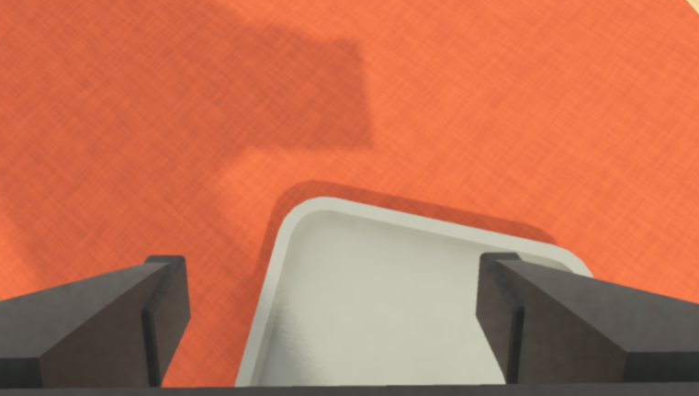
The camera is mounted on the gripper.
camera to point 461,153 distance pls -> 27.9 centimeters
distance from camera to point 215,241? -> 27.7 centimeters
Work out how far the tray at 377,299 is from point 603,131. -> 13.0 centimeters
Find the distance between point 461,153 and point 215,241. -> 12.2 centimeters
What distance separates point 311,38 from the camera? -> 30.3 centimeters
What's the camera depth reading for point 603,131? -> 27.7 centimeters
